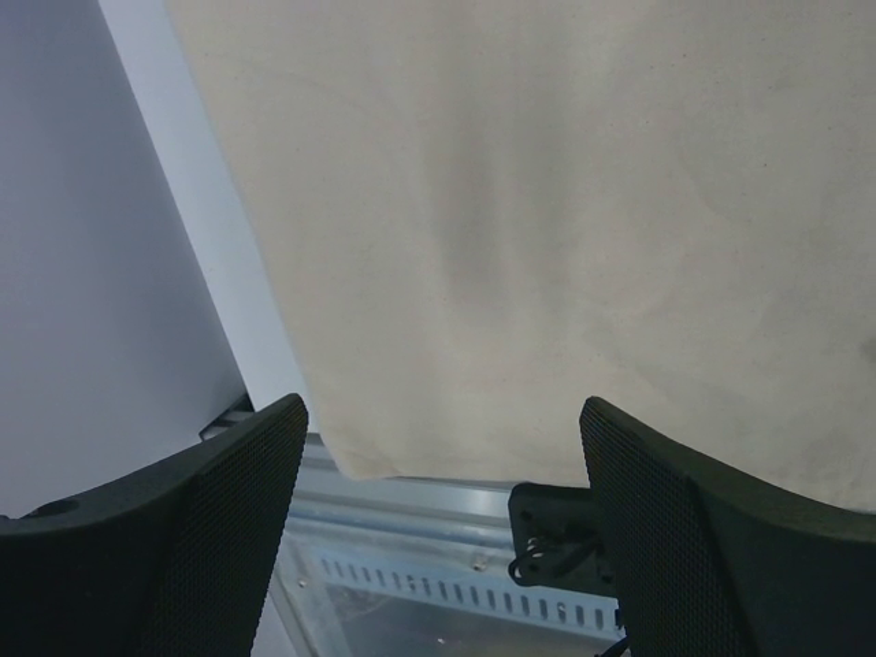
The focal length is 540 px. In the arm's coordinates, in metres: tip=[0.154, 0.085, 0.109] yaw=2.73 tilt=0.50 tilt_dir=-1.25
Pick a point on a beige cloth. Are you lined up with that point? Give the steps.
Beige cloth: pixel (527, 205)
Spot straight below the gripper: (521, 281)
Gap right in the image: about 0.000 m
Gap up in the image: about 0.032 m
Image right, in the arm's axes = (cos(yaw), sin(yaw)) = (cos(2.73), sin(2.73)) = (-0.916, 0.400)
Image up, in the arm's axes = (-sin(yaw), cos(yaw)) = (-0.400, -0.916)
Move = gap right * image right + gap up * image up = 0.000 * (-0.916, 0.400) + 0.032 * (-0.400, -0.916) = (-0.013, -0.029) m
Goal = tip + move = (0.154, 0.085) + (-0.013, -0.029) = (0.141, 0.056) m
Length of the move = sqrt((-0.013)^2 + (-0.029)^2) = 0.032 m
Lined up (within 0.02 m)? 0.032 >= 0.02, so no
